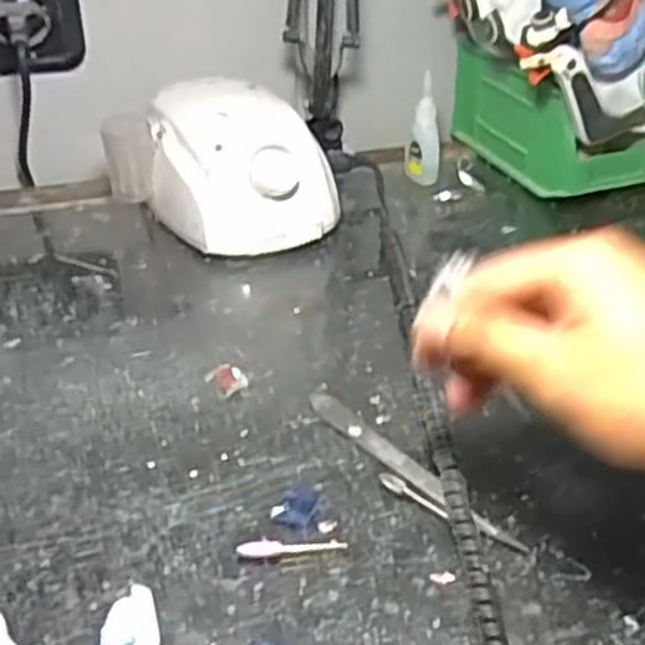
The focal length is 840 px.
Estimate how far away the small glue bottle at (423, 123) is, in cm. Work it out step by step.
Endpoints: (429, 70), (418, 184)
True size: about 8.9 cm
Size in pixels = sqrt((429 - 418)^2 + (184 - 70)^2) = 115 px
Depth = focal length * true size / size in pixels = 840 * 8.9 / 115 = 65.0 cm
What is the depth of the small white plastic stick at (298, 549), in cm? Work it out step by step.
Endpoints: (235, 549), (346, 549)
True size: about 4.7 cm
Size in pixels = 346 - 235 = 111 px
Depth = focal length * true size / size in pixels = 840 * 4.7 / 111 = 35.6 cm
